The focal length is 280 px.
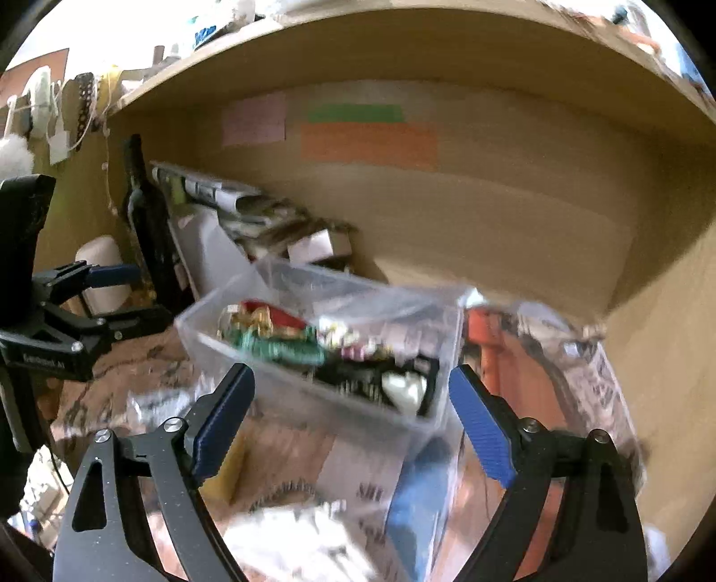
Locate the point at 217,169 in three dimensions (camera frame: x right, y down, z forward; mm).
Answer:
(-267, -253, 462)

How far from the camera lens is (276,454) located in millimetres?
208

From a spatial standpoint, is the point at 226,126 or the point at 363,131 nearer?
the point at 363,131

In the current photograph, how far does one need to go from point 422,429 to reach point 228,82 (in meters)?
0.430

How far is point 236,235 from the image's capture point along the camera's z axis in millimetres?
359

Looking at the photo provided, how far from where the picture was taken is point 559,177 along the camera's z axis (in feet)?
0.828

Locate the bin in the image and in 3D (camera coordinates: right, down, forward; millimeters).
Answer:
(287, 394), at (-53, 82, 215)

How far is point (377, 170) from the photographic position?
359 mm

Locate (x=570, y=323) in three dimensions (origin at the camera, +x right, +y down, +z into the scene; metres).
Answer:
(0.343, 0.042, 0.330)

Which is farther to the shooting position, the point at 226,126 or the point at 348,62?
the point at 226,126

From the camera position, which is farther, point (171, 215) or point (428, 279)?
point (428, 279)

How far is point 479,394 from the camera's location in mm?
83

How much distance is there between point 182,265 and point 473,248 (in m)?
0.418

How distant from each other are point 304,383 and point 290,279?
209 millimetres

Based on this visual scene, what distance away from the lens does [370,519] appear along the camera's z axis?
16.1cm

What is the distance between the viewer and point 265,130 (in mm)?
388

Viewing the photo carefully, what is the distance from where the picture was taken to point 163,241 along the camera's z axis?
12.33 inches

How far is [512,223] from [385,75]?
0.834 ft
